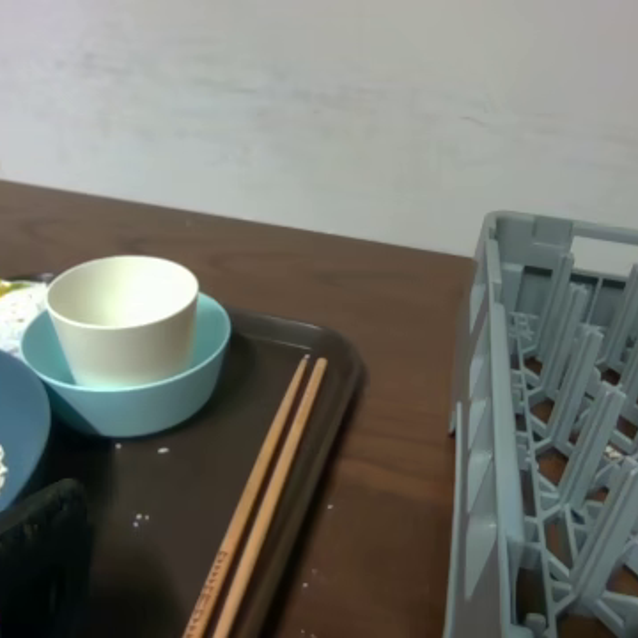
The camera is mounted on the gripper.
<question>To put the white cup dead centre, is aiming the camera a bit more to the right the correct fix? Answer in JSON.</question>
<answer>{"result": "no"}</answer>
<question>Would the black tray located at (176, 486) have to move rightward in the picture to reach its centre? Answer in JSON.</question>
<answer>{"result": "yes"}</answer>
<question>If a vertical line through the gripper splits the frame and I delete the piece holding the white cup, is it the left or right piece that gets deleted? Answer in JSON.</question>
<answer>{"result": "left"}</answer>
